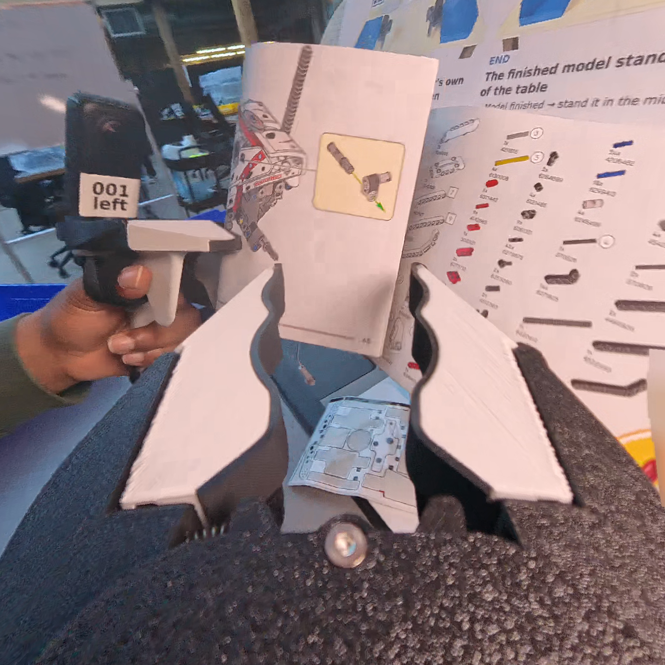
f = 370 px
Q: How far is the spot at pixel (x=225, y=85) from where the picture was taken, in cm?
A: Looks like 480.4 centimetres.
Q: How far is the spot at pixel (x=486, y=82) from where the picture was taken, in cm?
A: Looks like 16.9 centimetres.
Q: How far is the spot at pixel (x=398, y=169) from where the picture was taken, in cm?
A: Looks like 14.9 centimetres.
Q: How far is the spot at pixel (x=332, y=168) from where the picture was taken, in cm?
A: Looks like 15.3 centimetres.
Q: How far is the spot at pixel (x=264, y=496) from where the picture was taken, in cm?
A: Looks like 7.8 centimetres.
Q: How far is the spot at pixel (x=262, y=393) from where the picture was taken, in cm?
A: Looks like 8.2 centimetres.
